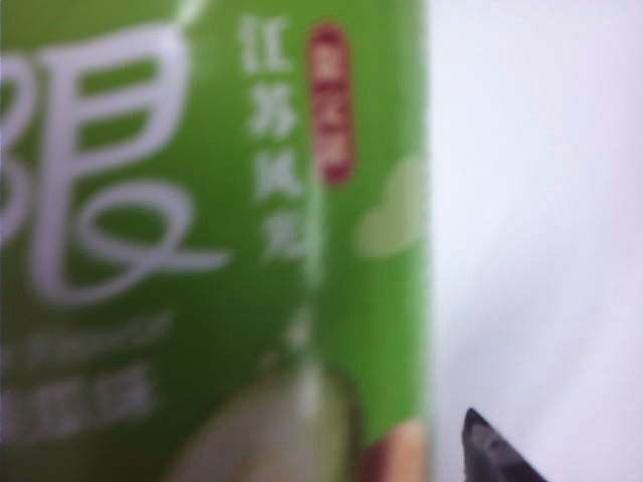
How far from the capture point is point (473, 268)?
0.114 meters

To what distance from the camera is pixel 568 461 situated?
130 mm

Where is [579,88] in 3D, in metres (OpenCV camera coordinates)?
(0.060, -0.037, 0.111)

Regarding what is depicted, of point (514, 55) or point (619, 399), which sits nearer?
point (514, 55)

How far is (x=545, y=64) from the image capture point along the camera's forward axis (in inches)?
4.23

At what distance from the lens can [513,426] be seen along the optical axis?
12.7 centimetres

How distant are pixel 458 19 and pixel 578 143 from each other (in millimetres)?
43

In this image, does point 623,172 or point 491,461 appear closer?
point 491,461

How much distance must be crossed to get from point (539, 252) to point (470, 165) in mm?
30

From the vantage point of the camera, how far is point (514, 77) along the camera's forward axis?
0.106 m

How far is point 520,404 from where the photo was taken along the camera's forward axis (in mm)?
125

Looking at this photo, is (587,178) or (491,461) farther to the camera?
(587,178)

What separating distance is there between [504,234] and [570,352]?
1.58 inches

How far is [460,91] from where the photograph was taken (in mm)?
105

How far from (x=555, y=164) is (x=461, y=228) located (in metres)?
0.028

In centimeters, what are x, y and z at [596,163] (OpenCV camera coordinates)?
(6.7, -2.0, 11.5)

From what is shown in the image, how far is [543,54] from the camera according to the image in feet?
0.351

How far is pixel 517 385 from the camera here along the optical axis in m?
0.124

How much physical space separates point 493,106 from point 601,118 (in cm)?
2.9

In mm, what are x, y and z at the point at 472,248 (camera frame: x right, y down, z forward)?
(35, 2, 113)

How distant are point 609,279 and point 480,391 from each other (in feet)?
0.149
